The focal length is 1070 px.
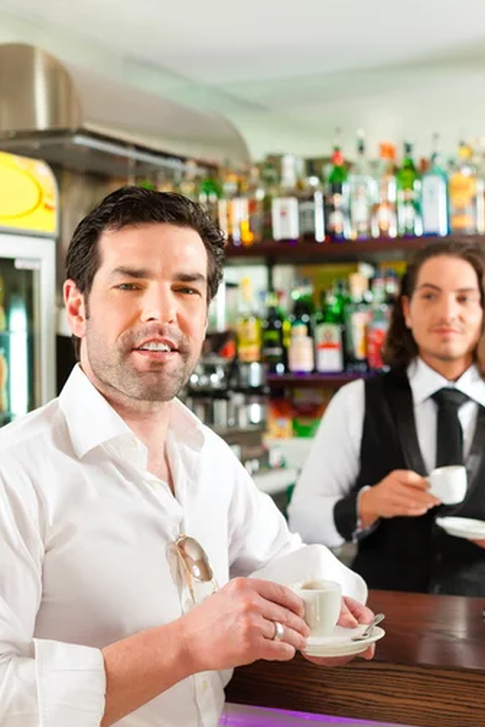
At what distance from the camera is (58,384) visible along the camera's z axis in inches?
167

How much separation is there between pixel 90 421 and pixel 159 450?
189 millimetres

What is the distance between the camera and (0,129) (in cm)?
437

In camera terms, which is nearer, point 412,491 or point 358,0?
point 412,491

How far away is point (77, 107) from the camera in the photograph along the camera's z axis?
4222 millimetres

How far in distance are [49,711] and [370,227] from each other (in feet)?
12.6

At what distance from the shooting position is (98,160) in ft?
15.2

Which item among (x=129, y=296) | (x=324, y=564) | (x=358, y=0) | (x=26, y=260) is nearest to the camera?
(x=129, y=296)

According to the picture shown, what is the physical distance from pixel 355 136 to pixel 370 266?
1309 mm

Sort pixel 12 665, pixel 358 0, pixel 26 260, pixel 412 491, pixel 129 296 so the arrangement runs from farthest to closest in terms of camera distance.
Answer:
pixel 358 0 → pixel 26 260 → pixel 412 491 → pixel 129 296 → pixel 12 665

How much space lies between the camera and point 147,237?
5.03ft

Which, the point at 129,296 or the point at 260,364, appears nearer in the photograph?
the point at 129,296

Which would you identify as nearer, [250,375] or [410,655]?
[410,655]

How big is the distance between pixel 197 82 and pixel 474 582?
4132 millimetres

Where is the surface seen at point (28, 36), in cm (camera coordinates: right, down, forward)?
(-101, -153, 505)

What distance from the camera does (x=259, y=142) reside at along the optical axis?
650 centimetres

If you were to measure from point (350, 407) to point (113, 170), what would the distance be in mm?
2352

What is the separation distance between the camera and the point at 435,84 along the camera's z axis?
5.98 metres

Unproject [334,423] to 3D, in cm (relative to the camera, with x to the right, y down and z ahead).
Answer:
(25, 16, 290)

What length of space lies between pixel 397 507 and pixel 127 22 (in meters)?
3.26

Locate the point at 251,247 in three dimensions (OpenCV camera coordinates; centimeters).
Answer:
(4, -55, 509)

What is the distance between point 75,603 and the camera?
1407mm

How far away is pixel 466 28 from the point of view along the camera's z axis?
5.08 m
